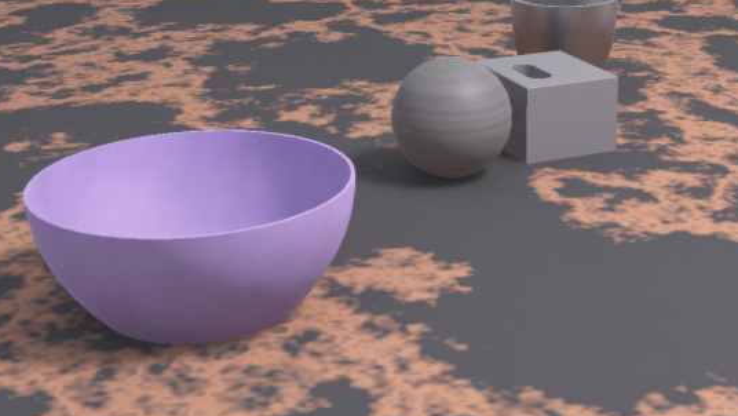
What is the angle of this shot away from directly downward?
69 degrees
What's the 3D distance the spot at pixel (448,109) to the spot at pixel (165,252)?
9.0 inches
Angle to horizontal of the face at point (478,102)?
62 degrees
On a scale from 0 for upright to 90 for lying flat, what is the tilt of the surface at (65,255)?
10 degrees
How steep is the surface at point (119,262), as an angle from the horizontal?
81 degrees
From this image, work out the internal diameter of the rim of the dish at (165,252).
5.3 inches
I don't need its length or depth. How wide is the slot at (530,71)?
0.6 inches
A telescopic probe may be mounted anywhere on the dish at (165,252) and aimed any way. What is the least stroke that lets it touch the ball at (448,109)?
3.8 inches
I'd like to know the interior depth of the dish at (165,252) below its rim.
2.1 inches
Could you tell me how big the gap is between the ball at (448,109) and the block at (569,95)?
0.5 inches
